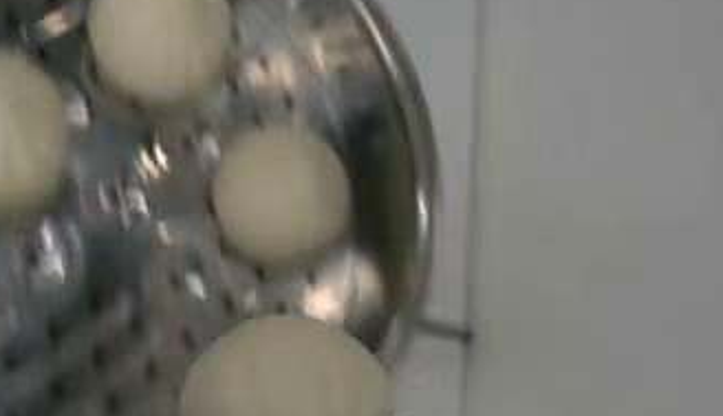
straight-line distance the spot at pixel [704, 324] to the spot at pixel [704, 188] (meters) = 0.089
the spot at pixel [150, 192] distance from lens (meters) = 0.371
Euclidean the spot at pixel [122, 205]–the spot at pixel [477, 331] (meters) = 0.363
